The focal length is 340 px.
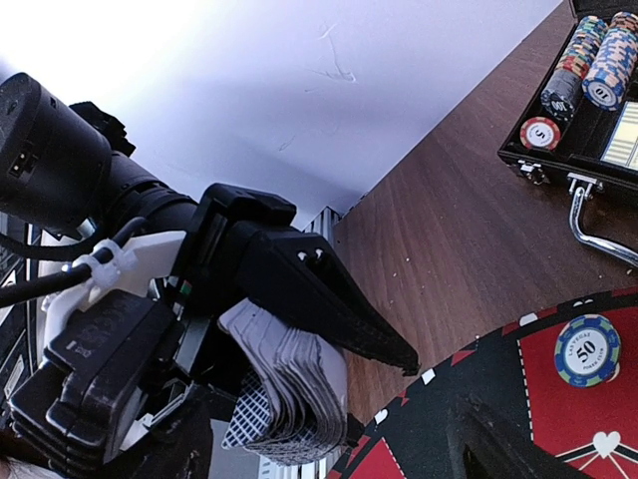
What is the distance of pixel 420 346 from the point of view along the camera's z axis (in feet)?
0.925

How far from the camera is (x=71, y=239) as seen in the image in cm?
13.8

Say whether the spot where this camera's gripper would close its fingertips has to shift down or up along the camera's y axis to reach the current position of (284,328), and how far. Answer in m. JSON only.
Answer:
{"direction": "up", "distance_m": 0.022}

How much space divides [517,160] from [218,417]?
288 millimetres

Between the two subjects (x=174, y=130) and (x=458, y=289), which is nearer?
(x=458, y=289)

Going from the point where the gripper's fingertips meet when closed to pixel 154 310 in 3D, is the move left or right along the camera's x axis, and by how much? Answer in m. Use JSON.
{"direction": "left", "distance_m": 0.049}

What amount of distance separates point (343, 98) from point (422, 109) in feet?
0.440

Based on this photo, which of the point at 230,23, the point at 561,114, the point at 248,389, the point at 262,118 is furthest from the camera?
the point at 262,118

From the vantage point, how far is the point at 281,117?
1.780 ft

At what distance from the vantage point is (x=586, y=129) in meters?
0.222

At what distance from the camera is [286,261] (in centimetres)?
11.6

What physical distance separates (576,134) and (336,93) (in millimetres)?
381

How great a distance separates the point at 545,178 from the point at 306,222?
483mm

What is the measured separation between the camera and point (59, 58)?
43.2 cm

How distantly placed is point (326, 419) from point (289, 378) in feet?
0.060

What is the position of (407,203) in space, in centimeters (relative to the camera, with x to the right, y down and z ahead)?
(10.8, -4.3, 42.9)

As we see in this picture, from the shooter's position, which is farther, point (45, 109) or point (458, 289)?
point (458, 289)

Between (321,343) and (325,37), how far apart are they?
0.491 metres

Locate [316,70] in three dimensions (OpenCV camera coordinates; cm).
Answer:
(-1.2, -26.4, 49.5)

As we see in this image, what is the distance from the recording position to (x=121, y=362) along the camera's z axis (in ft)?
0.200

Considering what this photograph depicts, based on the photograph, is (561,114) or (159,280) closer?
(159,280)

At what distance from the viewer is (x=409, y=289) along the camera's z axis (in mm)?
338

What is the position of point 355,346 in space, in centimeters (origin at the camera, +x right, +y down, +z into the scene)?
(1.2, 4.0, 11.9)

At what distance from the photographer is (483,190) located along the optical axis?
0.320 metres

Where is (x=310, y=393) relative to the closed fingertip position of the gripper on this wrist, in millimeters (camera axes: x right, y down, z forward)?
(-6, -7, 3)

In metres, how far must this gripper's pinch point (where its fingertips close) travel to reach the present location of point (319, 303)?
0.040

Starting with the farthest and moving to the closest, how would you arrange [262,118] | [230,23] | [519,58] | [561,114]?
[262,118], [230,23], [519,58], [561,114]
